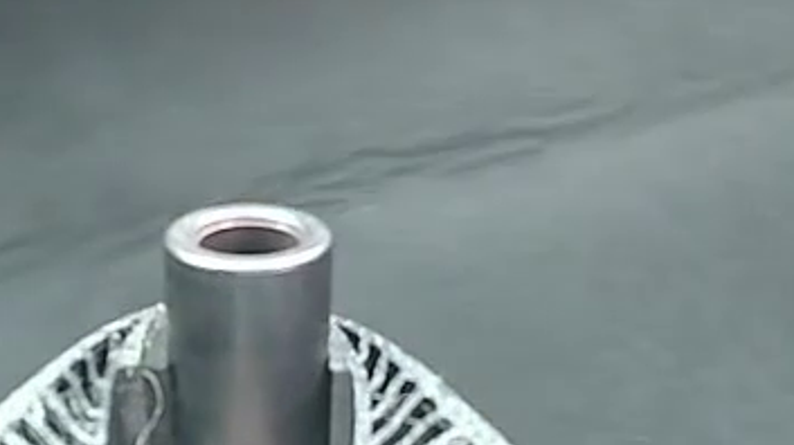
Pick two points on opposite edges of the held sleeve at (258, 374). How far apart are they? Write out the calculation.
Actual size ≈ 1.9 cm
Endpoints: (169, 374), (329, 374)
Size in pixels = 329 − 169 = 160 px
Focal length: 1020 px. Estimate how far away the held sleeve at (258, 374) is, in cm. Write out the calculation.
Distance = focal length × actual size ÷ size in pixels = 1020 × 1.9 ÷ 160 = 12.1 cm
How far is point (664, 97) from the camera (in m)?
0.365
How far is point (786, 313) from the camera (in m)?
0.324
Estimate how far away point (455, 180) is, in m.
0.334
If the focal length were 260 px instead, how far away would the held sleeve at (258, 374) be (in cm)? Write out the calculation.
Distance = focal length × actual size ÷ size in pixels = 260 × 1.9 ÷ 160 = 3.1 cm
